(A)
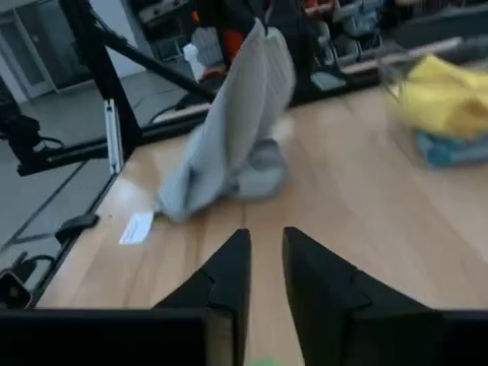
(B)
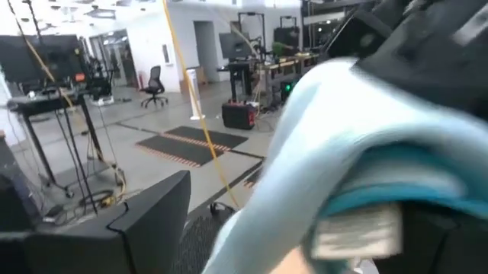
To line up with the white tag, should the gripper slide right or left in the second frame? right
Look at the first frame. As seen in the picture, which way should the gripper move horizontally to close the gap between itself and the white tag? left
